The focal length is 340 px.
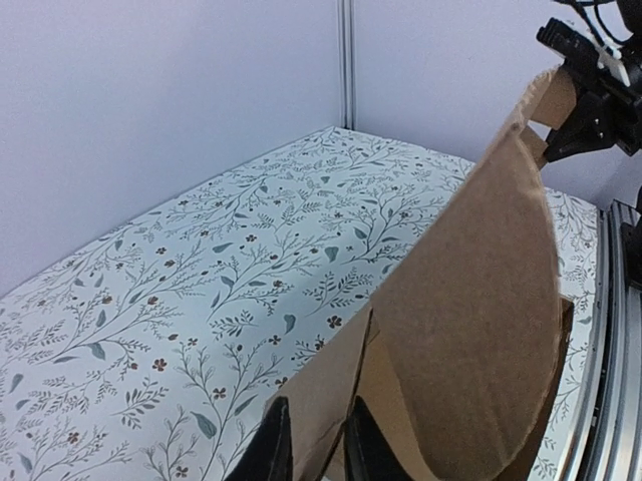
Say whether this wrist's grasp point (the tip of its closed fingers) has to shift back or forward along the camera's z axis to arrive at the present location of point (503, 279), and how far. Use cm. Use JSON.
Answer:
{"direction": "back", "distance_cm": 2.8}

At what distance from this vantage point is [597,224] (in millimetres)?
494

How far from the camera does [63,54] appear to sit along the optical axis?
367 mm

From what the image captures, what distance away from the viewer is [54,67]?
1.196 feet

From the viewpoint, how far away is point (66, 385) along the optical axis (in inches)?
11.36

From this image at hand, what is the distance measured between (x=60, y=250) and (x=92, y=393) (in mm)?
309

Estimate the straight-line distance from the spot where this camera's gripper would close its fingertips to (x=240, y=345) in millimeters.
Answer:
274

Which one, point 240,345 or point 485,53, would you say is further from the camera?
point 485,53

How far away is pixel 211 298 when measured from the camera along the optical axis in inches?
15.88

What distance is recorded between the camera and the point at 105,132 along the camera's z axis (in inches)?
18.70

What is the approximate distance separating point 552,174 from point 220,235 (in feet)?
2.280

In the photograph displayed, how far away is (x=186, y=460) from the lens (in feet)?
0.781

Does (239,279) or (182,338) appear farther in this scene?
(239,279)

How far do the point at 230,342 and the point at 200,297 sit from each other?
0.086 metres

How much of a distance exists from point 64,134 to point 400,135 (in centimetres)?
77.8

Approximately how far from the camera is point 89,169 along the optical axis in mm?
475

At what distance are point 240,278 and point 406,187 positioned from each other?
34.9 centimetres

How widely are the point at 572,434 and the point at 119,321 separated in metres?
0.516

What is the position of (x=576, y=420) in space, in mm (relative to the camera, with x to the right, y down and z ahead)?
(251, 180, 233)

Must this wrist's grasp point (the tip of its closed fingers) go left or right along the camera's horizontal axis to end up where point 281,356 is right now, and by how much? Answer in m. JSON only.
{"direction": "left", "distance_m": 0.038}

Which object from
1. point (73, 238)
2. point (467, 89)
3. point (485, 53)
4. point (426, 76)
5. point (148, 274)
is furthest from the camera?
point (426, 76)

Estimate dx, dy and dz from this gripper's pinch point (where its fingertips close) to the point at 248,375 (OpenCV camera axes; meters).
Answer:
(-0.069, 0.086, 0.222)

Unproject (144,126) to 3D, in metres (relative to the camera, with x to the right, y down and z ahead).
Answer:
(-0.304, -0.191, 0.529)

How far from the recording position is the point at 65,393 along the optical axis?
0.280 metres

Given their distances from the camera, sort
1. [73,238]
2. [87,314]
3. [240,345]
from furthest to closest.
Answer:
1. [73,238]
2. [87,314]
3. [240,345]

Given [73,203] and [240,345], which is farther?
[73,203]

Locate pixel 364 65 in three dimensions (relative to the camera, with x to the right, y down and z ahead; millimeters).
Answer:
(126, -457, 839)
